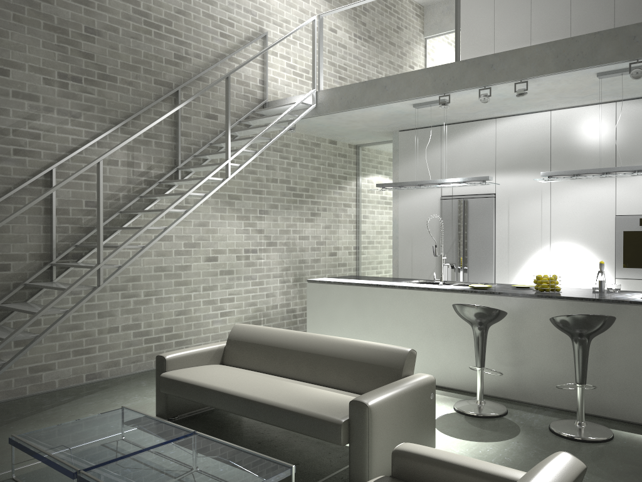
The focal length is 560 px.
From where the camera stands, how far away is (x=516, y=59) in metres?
5.37

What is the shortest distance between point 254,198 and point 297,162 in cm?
103

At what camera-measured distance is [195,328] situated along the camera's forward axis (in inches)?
262

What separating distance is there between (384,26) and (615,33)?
5571 mm

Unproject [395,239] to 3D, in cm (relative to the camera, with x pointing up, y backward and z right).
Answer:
(2, -798, 108)

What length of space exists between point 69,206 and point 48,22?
175 centimetres

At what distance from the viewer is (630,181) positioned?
6.09 meters

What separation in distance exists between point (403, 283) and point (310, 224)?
260 cm

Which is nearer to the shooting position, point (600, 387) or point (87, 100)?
point (600, 387)

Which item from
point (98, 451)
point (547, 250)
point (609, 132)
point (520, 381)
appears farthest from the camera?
point (547, 250)

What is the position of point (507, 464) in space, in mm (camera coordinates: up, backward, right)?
(-1458, -3638, 1220)

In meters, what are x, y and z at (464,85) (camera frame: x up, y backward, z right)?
(1.59, -5.71, 1.47)

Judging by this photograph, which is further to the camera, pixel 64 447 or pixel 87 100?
pixel 87 100

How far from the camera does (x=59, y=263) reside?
5.30 meters

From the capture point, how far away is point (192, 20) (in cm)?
660

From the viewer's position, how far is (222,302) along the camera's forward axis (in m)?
6.99

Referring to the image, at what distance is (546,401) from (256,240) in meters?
4.09

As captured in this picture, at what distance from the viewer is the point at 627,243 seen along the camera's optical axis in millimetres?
6114

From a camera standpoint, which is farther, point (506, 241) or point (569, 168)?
point (506, 241)

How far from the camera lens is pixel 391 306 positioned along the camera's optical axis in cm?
582

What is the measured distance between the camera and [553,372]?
15.7 feet

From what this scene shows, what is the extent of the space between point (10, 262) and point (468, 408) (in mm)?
4245

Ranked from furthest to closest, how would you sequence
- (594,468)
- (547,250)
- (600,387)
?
(547,250) → (600,387) → (594,468)
